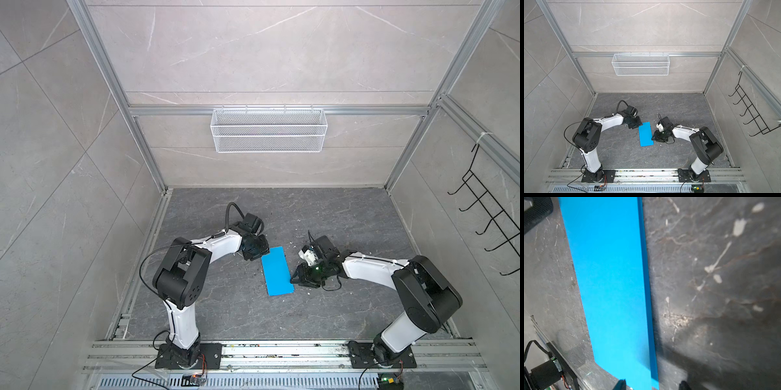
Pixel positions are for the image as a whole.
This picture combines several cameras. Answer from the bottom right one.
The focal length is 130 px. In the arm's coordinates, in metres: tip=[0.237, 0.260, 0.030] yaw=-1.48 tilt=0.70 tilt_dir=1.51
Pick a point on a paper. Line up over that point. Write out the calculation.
Paper: at (613, 286)
Where the gripper would land: (665, 370)
Gap right in the picture ~ -0.052 m
Gap up in the picture ~ 0.060 m
Picture right, in the arm's axes = (cos(yaw), sin(yaw)) = (cos(-1.48), sin(-1.48)) = (0.091, -0.996)
Picture up, in the arm's axes = (-sin(yaw), cos(yaw)) = (0.996, 0.091)
Move = gap right * picture right + gap up * picture up = -0.052 * (0.091, -0.996) + 0.060 * (0.996, 0.091) = (0.055, 0.057) m
New position = tip + move = (0.237, 0.260) + (0.055, 0.057) = (0.292, 0.317) m
Length of the move = sqrt(0.055**2 + 0.057**2) = 0.079 m
Lined up before the move (within 0.02 m)? 0.079 >= 0.02, so no
